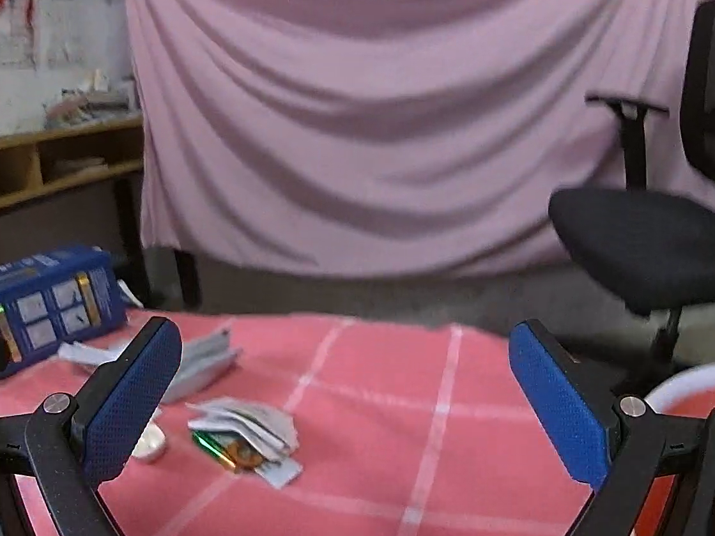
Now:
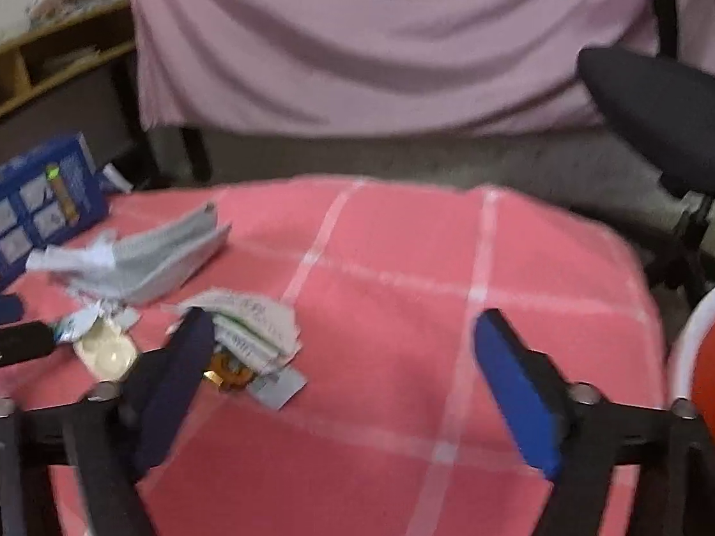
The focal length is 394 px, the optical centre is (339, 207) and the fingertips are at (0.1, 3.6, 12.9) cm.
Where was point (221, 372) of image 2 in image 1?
[234, 457]
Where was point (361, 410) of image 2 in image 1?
[347, 488]
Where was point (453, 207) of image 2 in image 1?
[427, 342]
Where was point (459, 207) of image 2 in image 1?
[431, 342]
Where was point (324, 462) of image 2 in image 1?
[317, 522]
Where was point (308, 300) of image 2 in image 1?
[304, 411]
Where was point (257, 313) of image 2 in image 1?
[263, 415]
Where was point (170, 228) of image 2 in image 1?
[190, 346]
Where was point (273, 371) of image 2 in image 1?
[277, 459]
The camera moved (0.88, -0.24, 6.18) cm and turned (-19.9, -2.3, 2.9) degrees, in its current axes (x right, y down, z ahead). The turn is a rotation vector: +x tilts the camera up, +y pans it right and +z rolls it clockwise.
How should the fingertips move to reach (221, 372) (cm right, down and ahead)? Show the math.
Same point in image 1: (234, 457)
Lens distortion: too large to triangulate
Depth: about 16.2 cm
Right of the camera: about -5.4 cm
Down from the camera: about 7.5 cm
From the fingertips = (right, down, depth) - fingertips = (-5.4, 7.5, 16.2) - (0.1, 3.6, 12.9) = (-5.5, 3.9, 3.3) cm
Between the fingers? no
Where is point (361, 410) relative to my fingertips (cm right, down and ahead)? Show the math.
Same point in image 1: (347, 488)
Lens distortion: too large to triangulate
Depth: about 14.9 cm
Right of the camera: about 0.9 cm
Down from the camera: about 8.5 cm
From the fingertips = (right, down, depth) - fingertips = (0.9, 8.5, 14.9) - (0.1, 3.6, 12.9) = (0.8, 4.9, 2.0) cm
Between the fingers? no
